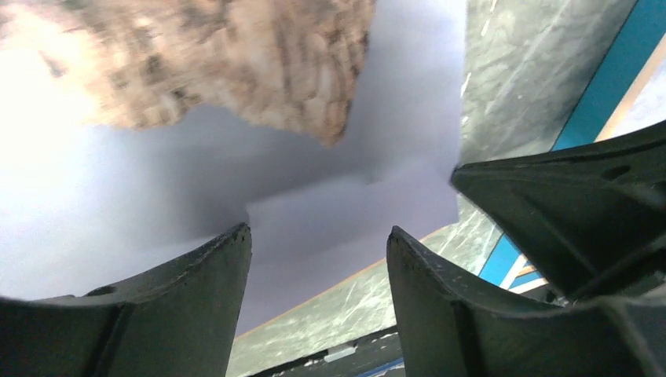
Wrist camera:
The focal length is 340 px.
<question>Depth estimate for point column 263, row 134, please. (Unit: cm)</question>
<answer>13.3</answer>
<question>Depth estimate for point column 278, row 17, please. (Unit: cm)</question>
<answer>10.9</answer>
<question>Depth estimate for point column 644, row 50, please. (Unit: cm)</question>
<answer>17.7</answer>
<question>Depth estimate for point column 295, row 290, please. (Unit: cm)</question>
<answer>20.1</answer>
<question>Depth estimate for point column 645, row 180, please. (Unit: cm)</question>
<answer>11.1</answer>
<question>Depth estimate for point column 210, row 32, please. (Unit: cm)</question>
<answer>10.4</answer>
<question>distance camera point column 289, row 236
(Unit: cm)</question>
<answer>17.2</answer>
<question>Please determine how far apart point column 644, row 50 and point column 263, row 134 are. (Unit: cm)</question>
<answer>20.3</answer>
